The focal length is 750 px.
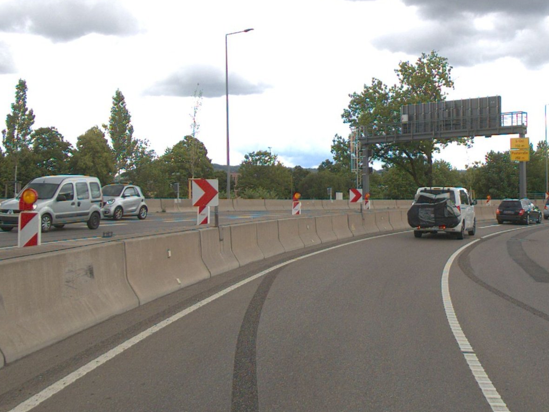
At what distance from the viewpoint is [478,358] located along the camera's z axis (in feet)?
23.6

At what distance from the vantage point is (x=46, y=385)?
612 centimetres

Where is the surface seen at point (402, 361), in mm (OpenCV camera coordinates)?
(1219, 1419, 7107)

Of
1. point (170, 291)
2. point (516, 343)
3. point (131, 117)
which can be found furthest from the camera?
point (131, 117)

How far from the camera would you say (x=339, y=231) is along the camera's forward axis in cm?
2576

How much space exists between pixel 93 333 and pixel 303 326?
2.34 meters

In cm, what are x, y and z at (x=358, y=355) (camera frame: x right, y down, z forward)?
(82, 140, 733)

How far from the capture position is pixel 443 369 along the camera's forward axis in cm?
678

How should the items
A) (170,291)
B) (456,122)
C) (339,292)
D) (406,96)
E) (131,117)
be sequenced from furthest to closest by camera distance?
(406,96), (456,122), (131,117), (339,292), (170,291)

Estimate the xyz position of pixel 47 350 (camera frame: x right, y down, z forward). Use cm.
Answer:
(-214, 131, 735)

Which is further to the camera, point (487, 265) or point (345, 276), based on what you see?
point (487, 265)

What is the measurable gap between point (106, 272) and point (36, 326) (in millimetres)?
2045

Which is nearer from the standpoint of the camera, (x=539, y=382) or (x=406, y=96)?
(x=539, y=382)

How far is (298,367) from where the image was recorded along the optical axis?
22.6ft

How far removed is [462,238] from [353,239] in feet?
17.1

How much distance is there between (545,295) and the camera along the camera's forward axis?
12.2 metres

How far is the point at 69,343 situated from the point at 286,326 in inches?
96.3

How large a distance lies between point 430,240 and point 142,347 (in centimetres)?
1982

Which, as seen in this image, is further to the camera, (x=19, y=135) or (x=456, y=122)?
(x=456, y=122)

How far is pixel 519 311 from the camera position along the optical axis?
10.3 m

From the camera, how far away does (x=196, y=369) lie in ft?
21.9

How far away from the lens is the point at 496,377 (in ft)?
21.5

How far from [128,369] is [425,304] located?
5443mm
